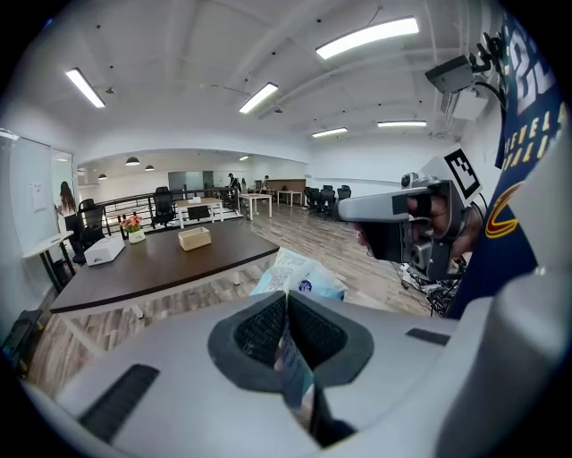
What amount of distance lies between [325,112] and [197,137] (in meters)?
3.75

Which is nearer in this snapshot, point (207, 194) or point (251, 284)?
point (251, 284)

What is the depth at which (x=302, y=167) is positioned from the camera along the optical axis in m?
6.11

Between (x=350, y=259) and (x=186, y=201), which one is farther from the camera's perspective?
(x=186, y=201)

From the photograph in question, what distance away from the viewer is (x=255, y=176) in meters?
6.49

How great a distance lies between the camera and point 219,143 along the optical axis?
3.35 m

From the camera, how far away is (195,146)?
2934 millimetres

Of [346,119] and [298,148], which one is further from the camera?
[298,148]

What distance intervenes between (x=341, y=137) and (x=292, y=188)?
125.21 inches

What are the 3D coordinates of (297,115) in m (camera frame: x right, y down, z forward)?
(0.352, -3.565, 3.626)

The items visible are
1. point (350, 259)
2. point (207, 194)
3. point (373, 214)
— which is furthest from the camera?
point (207, 194)

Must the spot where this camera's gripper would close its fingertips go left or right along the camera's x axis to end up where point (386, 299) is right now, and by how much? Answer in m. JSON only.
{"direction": "right", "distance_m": 1.097}

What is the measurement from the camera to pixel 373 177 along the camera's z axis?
4127 millimetres

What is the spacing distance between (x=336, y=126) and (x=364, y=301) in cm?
520.1

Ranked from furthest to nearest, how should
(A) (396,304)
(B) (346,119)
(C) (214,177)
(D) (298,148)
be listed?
1. (C) (214,177)
2. (D) (298,148)
3. (B) (346,119)
4. (A) (396,304)

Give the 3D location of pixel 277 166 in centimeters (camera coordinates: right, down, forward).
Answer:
(-43.4, -297.9, 639.9)

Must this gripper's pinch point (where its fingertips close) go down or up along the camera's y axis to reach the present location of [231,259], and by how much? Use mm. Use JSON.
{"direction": "down", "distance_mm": 103}

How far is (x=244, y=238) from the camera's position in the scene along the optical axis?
854mm

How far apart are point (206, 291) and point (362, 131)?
19.423ft

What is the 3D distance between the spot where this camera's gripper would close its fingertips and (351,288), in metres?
1.64

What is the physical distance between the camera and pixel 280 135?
4611 mm

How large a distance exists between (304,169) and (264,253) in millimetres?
6232

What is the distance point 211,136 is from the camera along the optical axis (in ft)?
10.32

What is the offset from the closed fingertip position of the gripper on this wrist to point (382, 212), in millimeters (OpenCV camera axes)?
(82, -67, 1)

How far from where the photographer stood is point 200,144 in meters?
3.02

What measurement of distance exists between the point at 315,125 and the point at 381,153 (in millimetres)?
2491

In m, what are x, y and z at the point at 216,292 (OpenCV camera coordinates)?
(-0.762, 0.731, 1.299)
